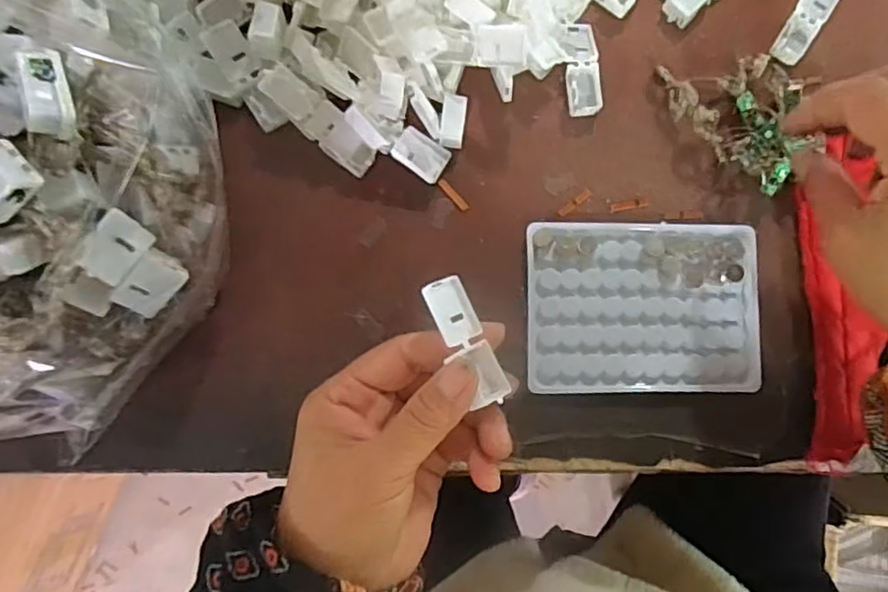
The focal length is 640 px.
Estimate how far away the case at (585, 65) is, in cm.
36.7
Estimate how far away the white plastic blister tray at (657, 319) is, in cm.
35.9
